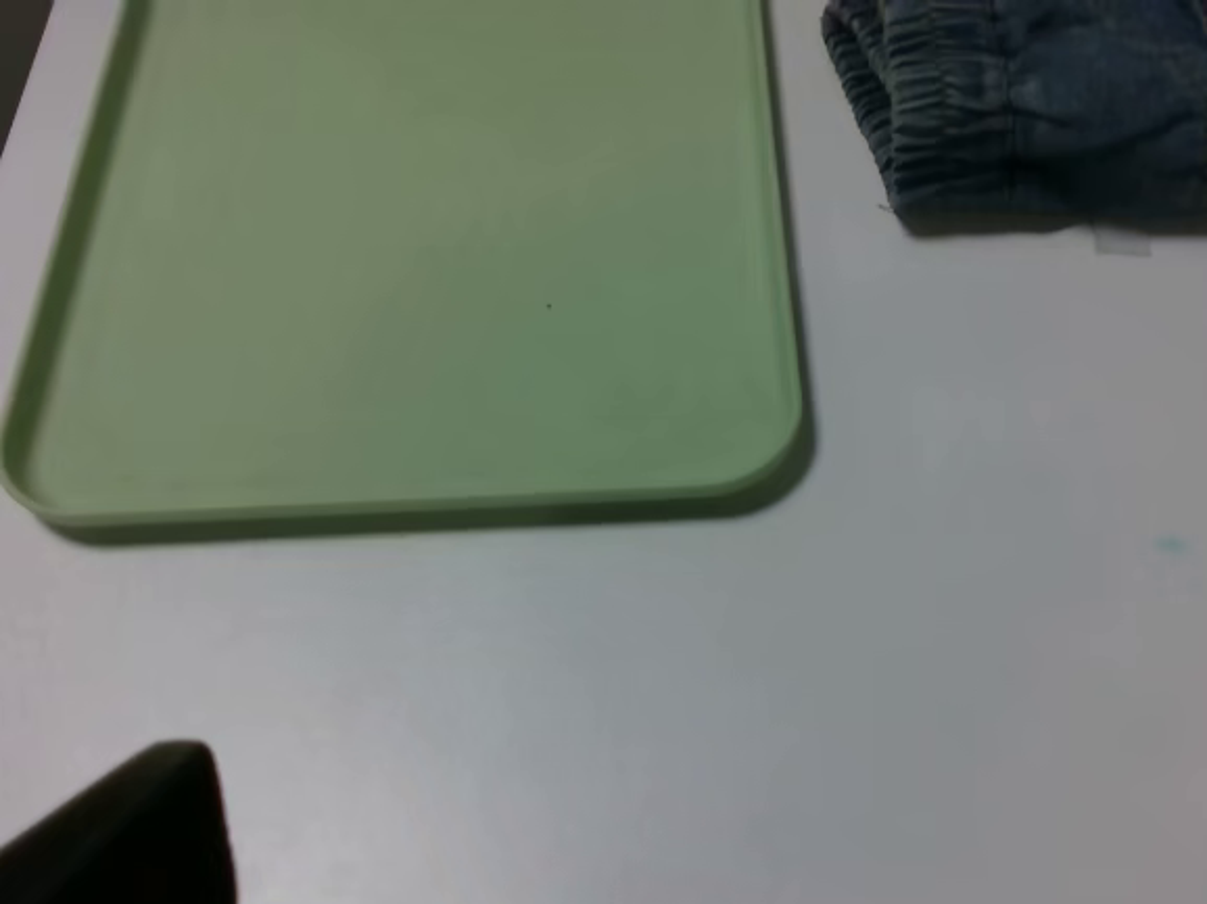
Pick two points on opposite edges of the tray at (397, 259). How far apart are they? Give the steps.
True size ~ 27.5 cm
Edge pixels: (49, 265), (786, 251)
Apparent size = sqrt((786 - 49)**2 + (265 - 251)**2) = 737 px
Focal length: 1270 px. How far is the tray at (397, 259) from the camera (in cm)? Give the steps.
Depth = focal length * true size / apparent size = 1270 * 27.5 / 737 = 47.4 cm
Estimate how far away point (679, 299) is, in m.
0.461
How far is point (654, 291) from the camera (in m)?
0.463
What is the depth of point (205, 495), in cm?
42.8
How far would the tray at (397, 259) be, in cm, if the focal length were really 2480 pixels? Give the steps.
Depth = focal length * true size / apparent size = 2480 * 27.5 / 737 = 92.5 cm
